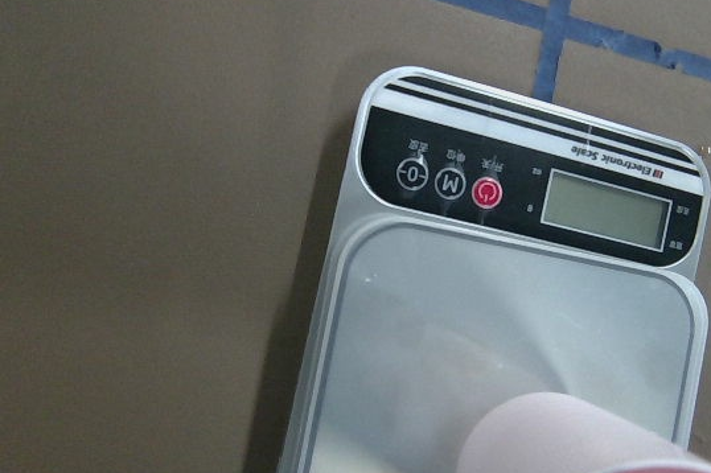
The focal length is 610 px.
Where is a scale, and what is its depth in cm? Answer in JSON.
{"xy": [516, 243], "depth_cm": 21.7}
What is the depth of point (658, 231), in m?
0.247
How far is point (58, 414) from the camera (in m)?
0.210
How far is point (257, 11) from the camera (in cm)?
22.4
